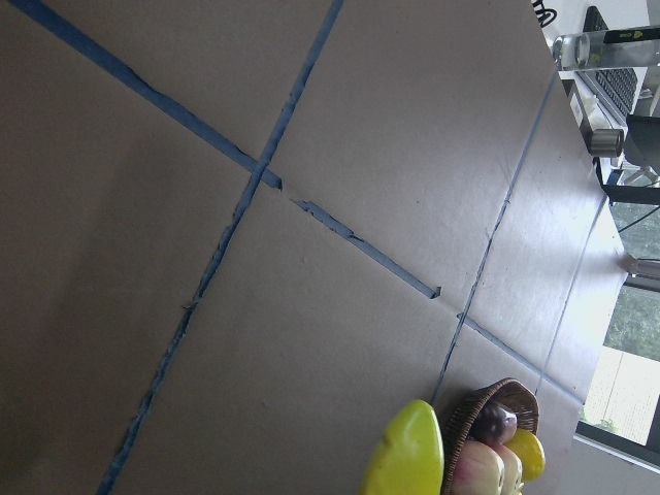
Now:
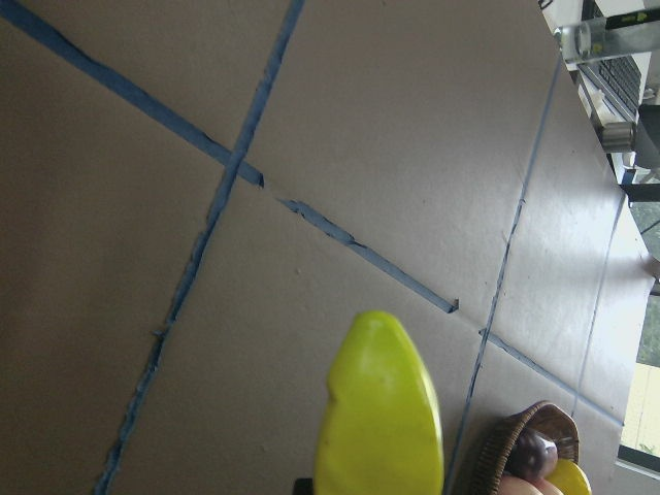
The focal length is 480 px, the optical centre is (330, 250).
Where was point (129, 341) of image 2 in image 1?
[168, 314]
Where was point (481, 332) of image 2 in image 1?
[458, 316]
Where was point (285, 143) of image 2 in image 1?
[301, 153]
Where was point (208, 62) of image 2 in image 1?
[244, 86]
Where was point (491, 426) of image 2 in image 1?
[460, 397]
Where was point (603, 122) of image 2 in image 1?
[594, 127]
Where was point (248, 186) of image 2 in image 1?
[268, 189]
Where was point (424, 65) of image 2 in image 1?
[427, 81]
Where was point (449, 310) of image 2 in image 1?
[431, 296]
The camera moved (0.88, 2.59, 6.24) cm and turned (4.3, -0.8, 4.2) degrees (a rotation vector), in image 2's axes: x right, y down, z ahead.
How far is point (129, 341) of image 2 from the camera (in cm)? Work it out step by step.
Match in image 1: (168, 314)
Lens distortion: small
Without the rotation = (168, 314) rotated by (-4.3, 0.8, -4.2) degrees = (180, 362)
Disparity in x = 180 - 129 = 51 px
Pixels from centre = 180 - 330 = -150 px
Depth = (focal length · move right - pixels from centre · move ahead) / disparity = (480 · 0.88 - (-150) · 6.24) / 51 = (422.4 - (-936)) / 51 = 1358.4 / 51 = 26.6 cm
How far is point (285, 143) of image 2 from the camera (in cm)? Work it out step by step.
Match in image 1: (301, 153)
Lens distortion: small
Without the rotation = (301, 153) rotated by (-4.3, 0.8, -4.2) degrees = (302, 192)
Disparity in y = 192 - 143 = 49 px
Pixels from centre = 192 - 250 = -58 px
Depth = (focal length · move down - pixels from centre · move ahead) / disparity = (480 · 2.59 - (-58) · 6.24) / 49 = (1243.2 - (-361.92)) / 49 = 1605.12 / 49 = 32.8 cm
